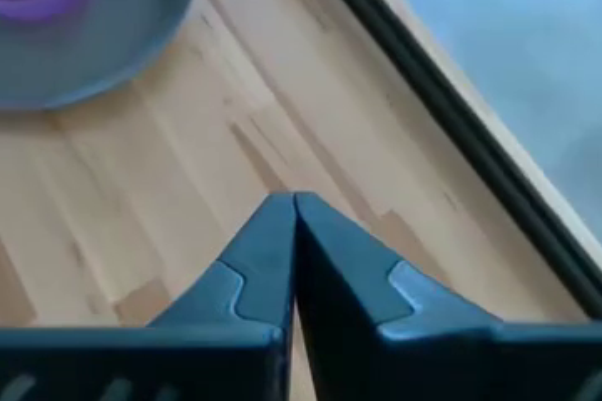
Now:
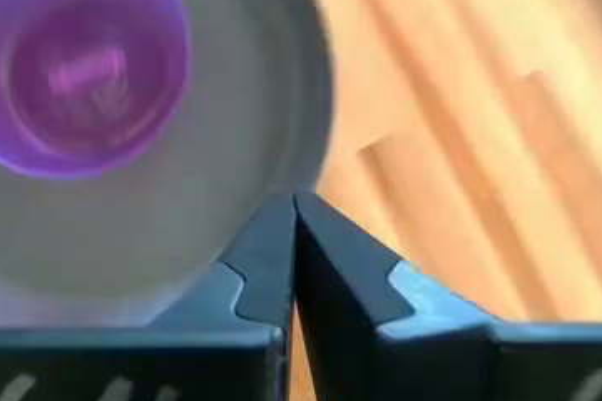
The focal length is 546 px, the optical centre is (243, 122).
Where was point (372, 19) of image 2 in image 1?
[263, 182]
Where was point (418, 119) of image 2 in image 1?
hidden
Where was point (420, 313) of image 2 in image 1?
on the gripper
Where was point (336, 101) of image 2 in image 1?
hidden
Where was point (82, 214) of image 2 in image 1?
hidden
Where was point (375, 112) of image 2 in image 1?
hidden
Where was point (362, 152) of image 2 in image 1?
hidden
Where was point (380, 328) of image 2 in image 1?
on the gripper
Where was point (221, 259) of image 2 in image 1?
on the gripper
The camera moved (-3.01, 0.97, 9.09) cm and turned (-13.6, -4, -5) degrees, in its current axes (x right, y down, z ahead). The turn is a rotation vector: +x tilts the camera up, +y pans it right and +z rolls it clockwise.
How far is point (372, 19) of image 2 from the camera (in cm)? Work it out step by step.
Match in image 1: (263, 182)
Lens distortion: small
Corrected for the turn = (263, 182) rotated by (13.6, 4, 5) degrees = (302, 55)
Parallax in x = 302 − 372 = -70 px
Pixels from centre = 302 − 243 = 59 px
Depth = (focal length × move right − pixels from centre × move ahead) / parallax = (546 × (-3.01) − 59 × 9.09) / (-70) = (-1643.46 − 536.31) / (-70) = -2179.77 / (-70) = 31.1 cm
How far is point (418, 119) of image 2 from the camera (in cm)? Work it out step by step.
Match in image 1: hidden, so can't triangulate
Depth by eye ≈ 30.4 cm
